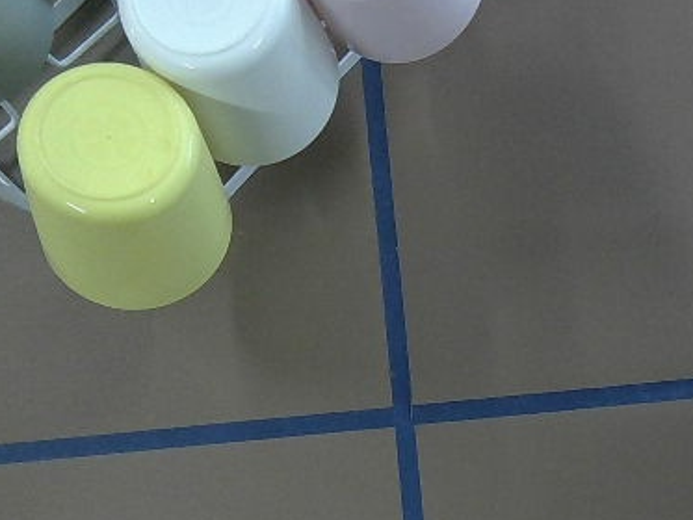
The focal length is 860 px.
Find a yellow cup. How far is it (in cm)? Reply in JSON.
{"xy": [129, 201], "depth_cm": 28.1}
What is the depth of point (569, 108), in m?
0.44
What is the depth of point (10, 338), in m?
0.43
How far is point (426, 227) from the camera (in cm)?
43.3
